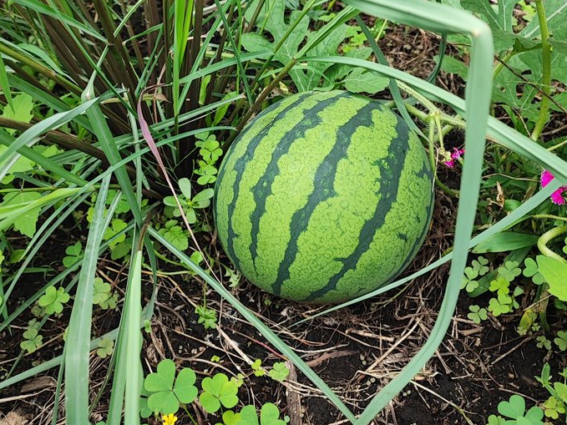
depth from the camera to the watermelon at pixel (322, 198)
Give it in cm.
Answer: 55.9 cm
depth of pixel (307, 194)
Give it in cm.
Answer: 56.1 cm
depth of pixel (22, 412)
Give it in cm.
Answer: 60.0 cm
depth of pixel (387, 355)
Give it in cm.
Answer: 62.2 cm
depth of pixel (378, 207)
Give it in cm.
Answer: 56.5 cm
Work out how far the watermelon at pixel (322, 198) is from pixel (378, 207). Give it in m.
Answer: 0.039 m
